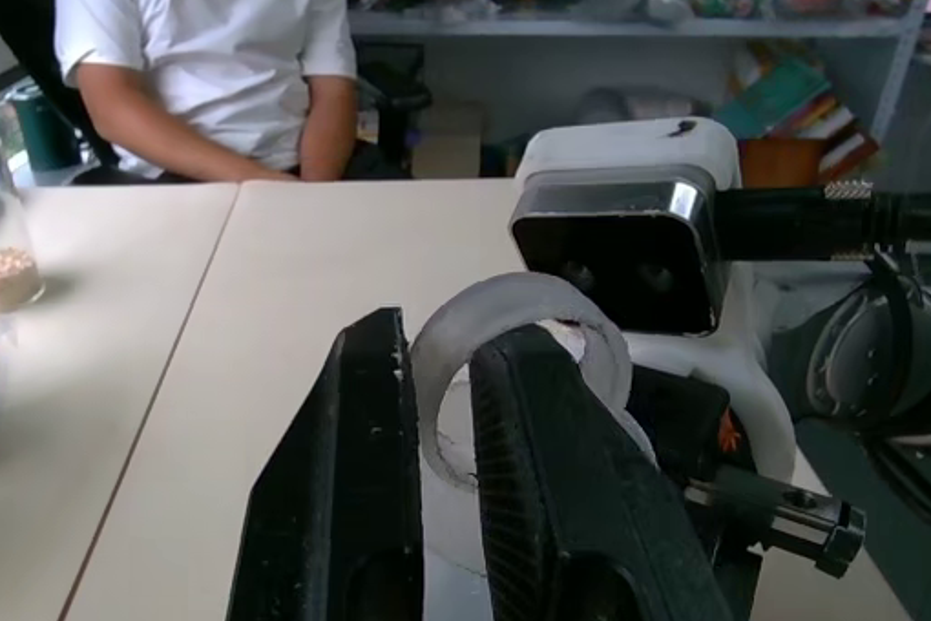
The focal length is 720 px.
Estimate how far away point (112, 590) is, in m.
0.332
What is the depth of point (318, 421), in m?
0.075
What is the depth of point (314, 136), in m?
1.018
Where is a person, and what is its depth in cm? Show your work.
Pixel: (210, 22)
Edges: (55, 10), (347, 10)
Size in pixels = 347 − 55 = 292 px
True size ≈ 38.8 cm
Distance from the camera = focal length × true size ÷ size in pixels = 720 × 38.8 ÷ 292 = 95.7 cm
